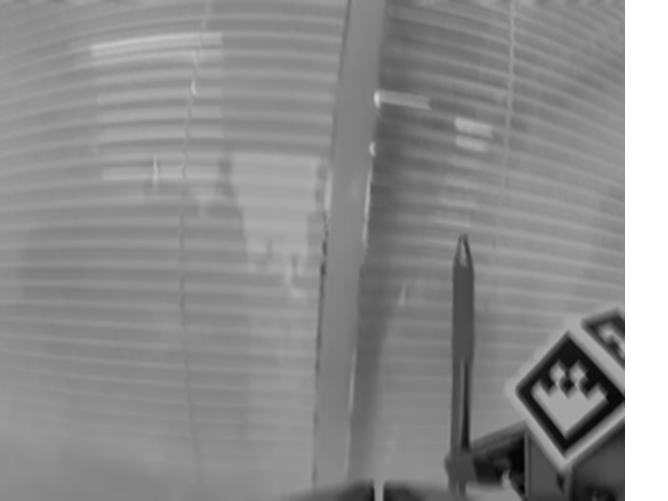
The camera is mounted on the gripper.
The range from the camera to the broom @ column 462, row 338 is 279 mm.
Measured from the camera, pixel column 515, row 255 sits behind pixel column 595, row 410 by 217 mm.
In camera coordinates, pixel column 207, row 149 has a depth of 350 mm.
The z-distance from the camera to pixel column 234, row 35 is 343 mm.
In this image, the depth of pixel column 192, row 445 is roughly 370 mm.
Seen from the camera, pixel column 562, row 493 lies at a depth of 121 mm.
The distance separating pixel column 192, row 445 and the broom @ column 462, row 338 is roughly 354 mm.
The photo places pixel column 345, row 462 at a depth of 325 mm.
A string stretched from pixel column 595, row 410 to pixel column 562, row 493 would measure 57 mm.
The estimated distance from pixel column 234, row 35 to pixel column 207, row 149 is 127 mm.
